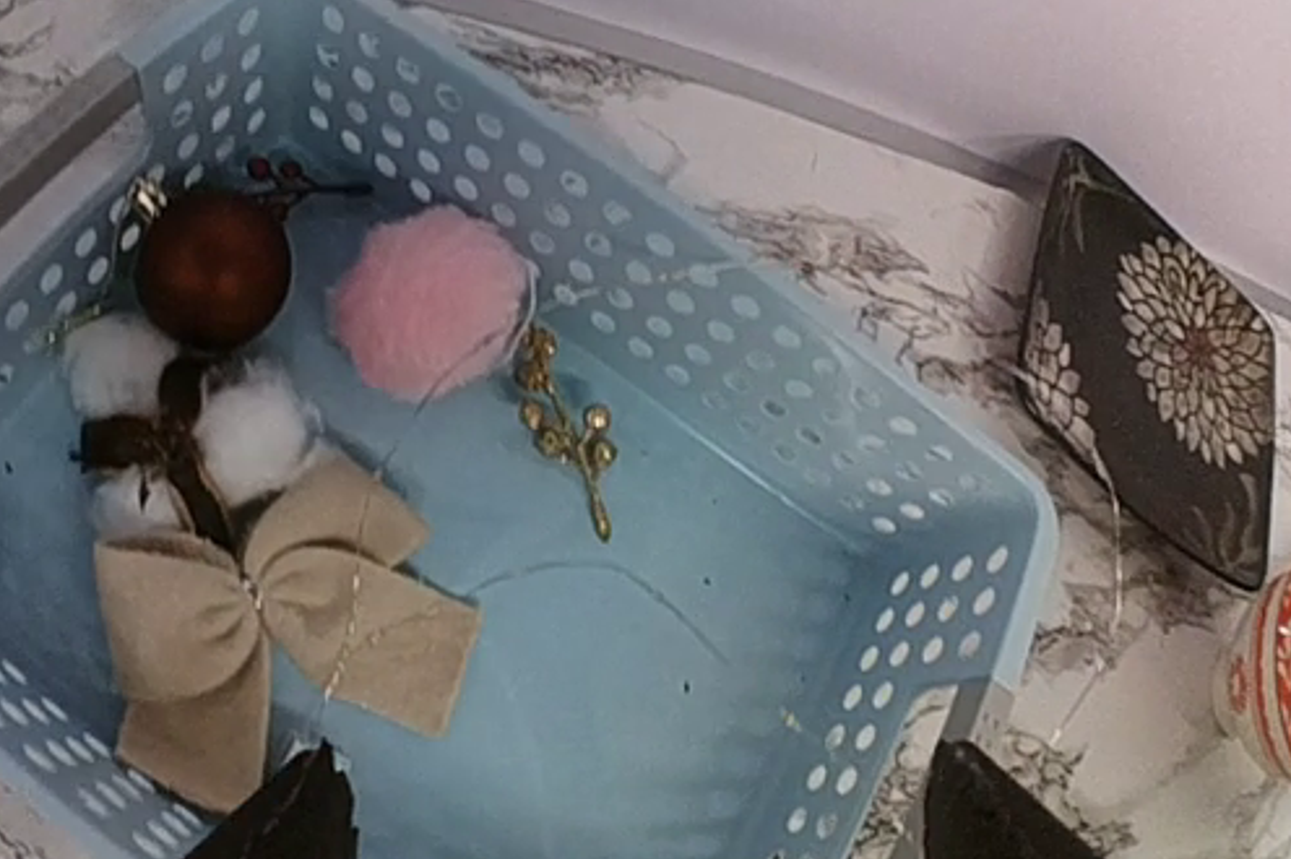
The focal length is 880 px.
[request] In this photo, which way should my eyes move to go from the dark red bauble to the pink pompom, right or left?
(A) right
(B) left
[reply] A
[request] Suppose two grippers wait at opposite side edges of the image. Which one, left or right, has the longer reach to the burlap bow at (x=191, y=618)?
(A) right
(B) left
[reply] A
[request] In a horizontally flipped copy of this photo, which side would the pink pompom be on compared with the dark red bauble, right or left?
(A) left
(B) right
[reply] A
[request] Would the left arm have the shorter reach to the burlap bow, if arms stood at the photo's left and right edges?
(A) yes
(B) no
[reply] A
